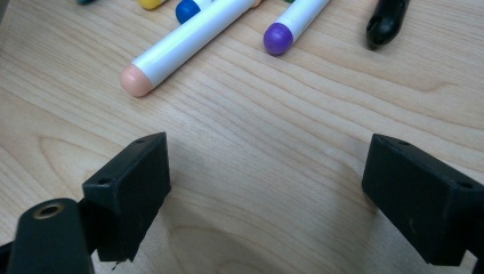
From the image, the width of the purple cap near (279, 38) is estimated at 1.5 cm.
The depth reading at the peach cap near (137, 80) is 11.4 cm.
